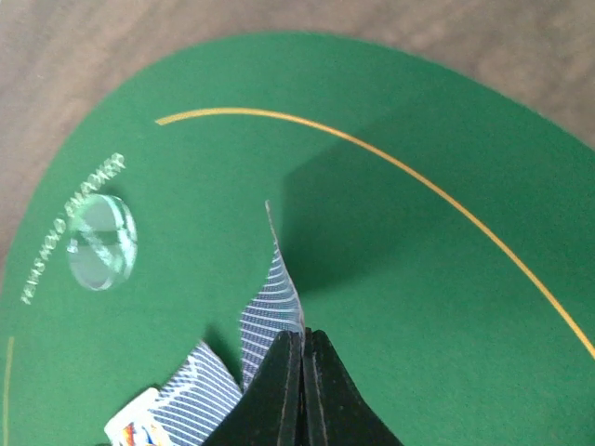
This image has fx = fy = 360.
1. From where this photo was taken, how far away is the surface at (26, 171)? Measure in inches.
11.8 inches
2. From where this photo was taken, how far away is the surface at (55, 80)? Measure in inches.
11.0 inches
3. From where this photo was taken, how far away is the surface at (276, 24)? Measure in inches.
6.6 inches
